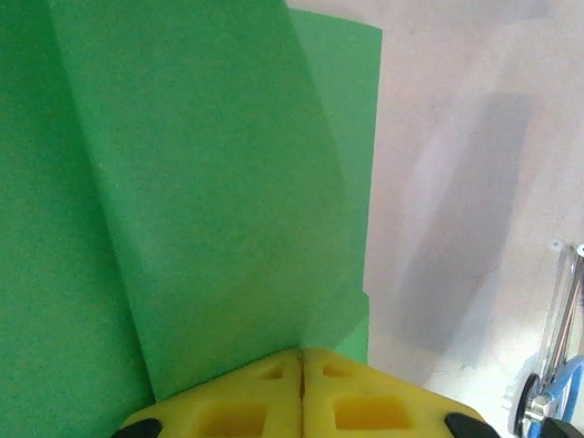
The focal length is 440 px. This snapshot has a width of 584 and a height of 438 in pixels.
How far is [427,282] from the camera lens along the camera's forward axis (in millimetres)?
146

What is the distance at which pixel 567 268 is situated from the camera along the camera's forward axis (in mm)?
359

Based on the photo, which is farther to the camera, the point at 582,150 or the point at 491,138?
the point at 582,150

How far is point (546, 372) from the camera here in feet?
1.145

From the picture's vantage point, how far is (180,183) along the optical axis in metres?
0.066

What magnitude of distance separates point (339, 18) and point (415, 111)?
41 mm

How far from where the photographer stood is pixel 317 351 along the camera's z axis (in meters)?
0.088

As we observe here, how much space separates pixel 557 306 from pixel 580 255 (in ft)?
0.148

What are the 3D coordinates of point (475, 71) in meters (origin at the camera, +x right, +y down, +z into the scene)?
(0.062, -0.050, 0.145)

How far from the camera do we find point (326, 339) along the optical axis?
10.3 cm

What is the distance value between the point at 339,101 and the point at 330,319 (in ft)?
0.162

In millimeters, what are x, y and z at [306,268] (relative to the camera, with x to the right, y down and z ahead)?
(3, 10, 91)

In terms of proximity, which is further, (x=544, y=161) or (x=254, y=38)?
(x=544, y=161)

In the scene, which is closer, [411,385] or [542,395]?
[411,385]

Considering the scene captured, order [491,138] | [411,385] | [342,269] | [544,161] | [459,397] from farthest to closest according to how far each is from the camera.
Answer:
[544,161] > [459,397] > [491,138] > [342,269] > [411,385]

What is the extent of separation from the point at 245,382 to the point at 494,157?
0.472 ft

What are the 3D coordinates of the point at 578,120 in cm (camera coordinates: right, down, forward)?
(19.4, -6.6, 29.0)

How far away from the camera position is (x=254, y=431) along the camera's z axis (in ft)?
0.234

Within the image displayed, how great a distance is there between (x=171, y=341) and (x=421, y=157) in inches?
3.46

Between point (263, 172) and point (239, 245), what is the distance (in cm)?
1.3

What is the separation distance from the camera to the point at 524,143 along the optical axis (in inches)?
8.00

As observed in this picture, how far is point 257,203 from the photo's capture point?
7.8 centimetres

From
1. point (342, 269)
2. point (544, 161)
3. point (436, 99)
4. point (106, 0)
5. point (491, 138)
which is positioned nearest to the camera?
point (106, 0)
